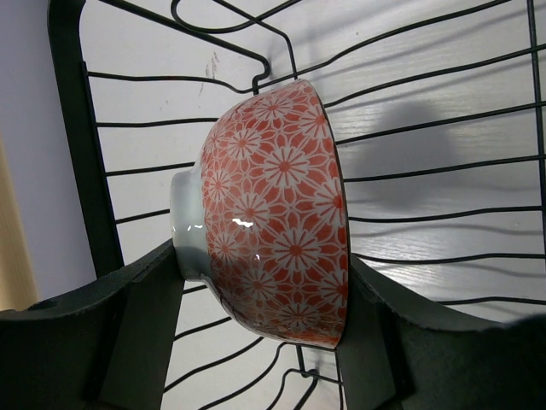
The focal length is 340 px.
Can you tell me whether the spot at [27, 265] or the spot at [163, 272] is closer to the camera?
the spot at [163, 272]
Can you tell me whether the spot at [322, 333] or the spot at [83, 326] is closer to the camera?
the spot at [83, 326]
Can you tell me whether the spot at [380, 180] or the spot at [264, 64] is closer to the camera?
the spot at [380, 180]
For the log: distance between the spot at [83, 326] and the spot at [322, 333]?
~72 mm
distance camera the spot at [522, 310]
~196 mm
